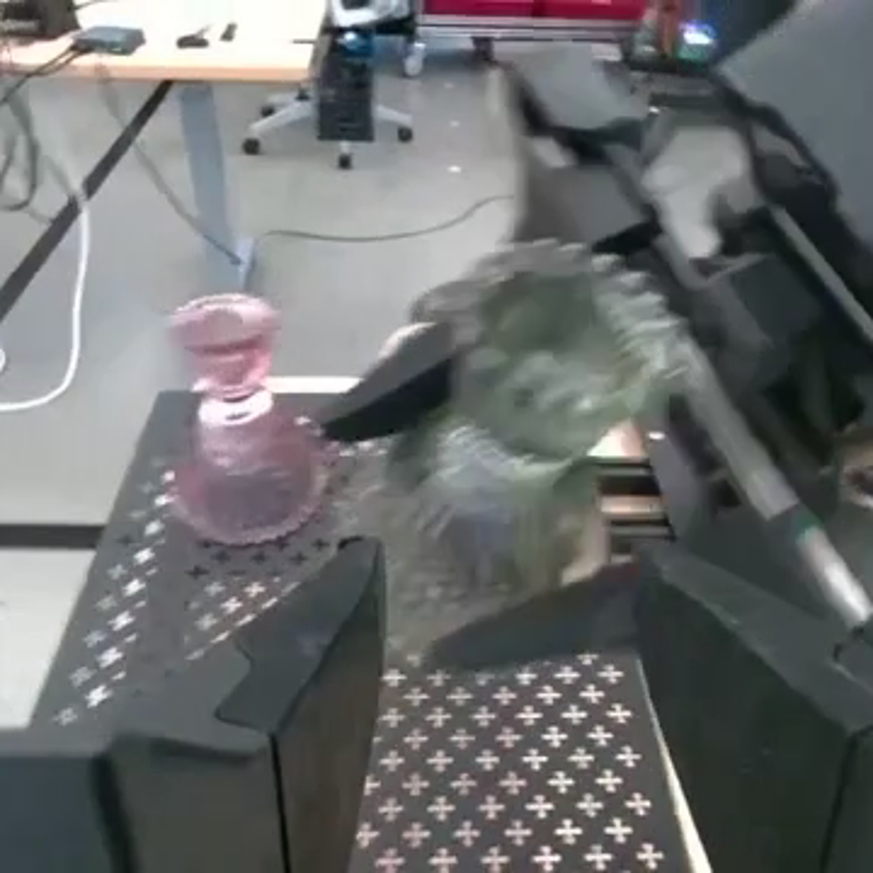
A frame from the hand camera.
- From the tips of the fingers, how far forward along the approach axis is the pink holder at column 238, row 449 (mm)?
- I'd say 204 mm.
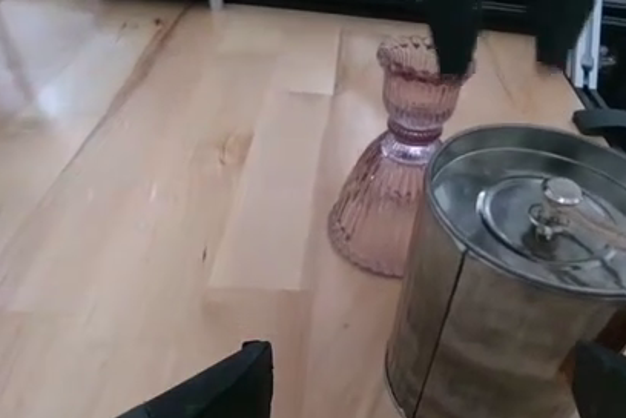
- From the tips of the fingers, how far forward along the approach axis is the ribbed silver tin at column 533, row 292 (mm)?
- I'd say 16 mm.
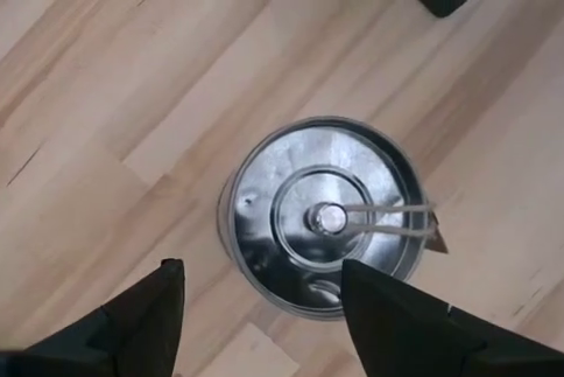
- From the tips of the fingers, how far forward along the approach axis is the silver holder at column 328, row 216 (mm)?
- I'd say 32 mm.
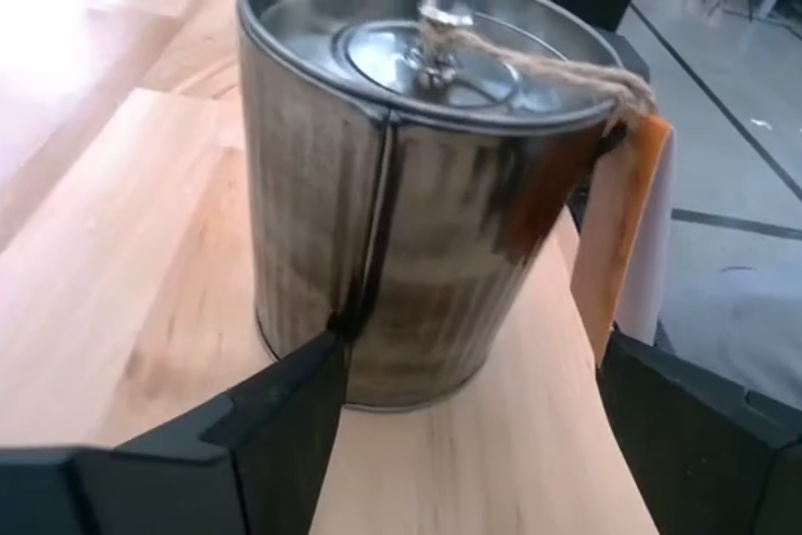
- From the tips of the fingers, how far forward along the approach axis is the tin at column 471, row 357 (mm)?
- I'd say 22 mm.
